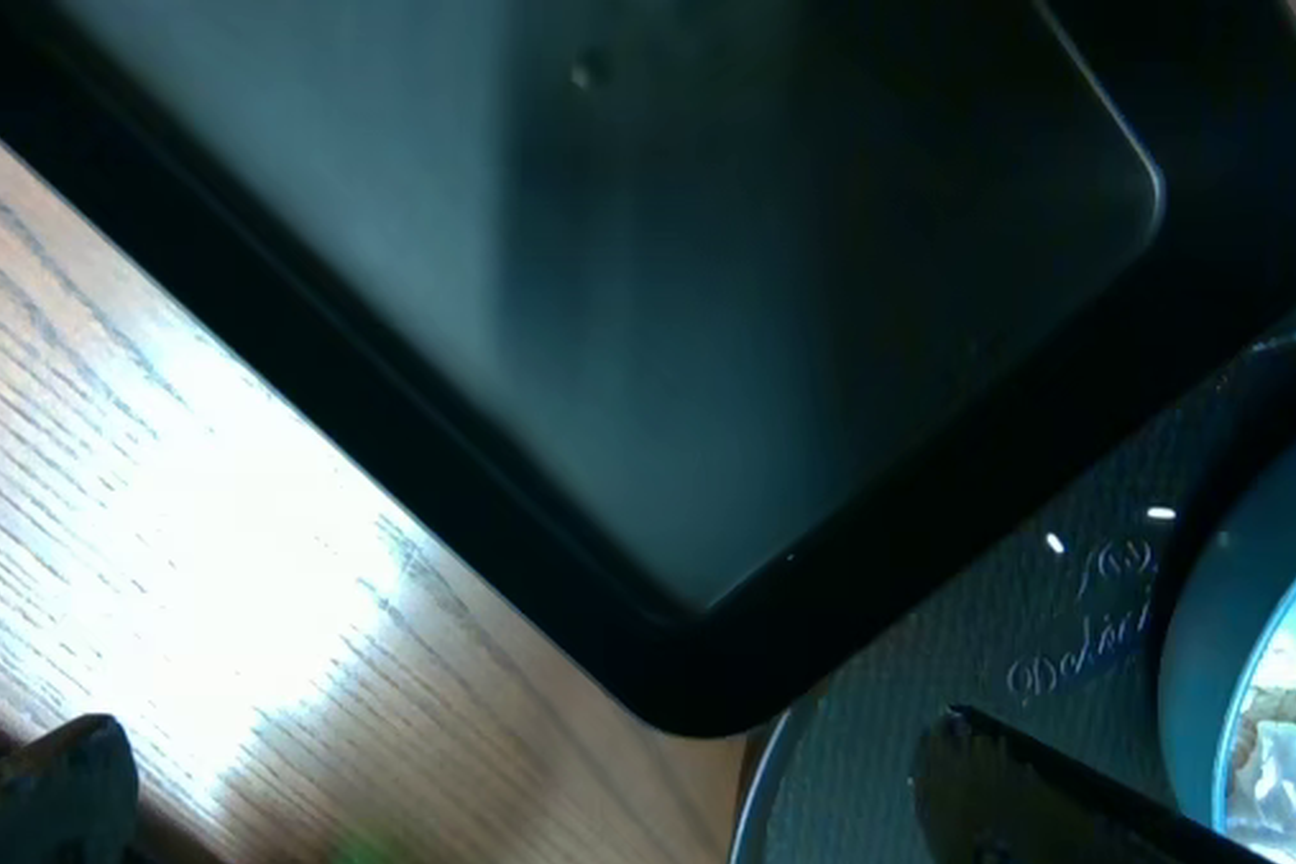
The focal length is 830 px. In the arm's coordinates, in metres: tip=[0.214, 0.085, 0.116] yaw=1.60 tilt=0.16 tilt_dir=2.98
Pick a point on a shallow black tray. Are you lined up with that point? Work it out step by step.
Shallow black tray: pixel (727, 308)
Where the gripper would land: (508, 450)
Error right in the picture ≈ 0.054 m
Error up in the picture ≈ 0.037 m
Picture right, in the arm's axes = (cos(yaw), sin(yaw)) = (cos(1.60), sin(1.60)) = (-0.029, 1.000)
Picture up, in the arm's axes = (-sin(yaw), cos(yaw)) = (-1.000, -0.029)
Move = error right × picture right + error up × picture up = 0.054 × (-0.029, 1.000) + 0.037 × (-1.000, -0.029) = (-0.039, 0.053) m
New position = tip + move = (0.214, 0.085) + (-0.039, 0.053) = (0.175, 0.138) m
Length of the move = √((-0.039)² + 0.053²) = 0.066 m
Lined up (within 0.02 m)? 0.066 ≥ 0.02, so no
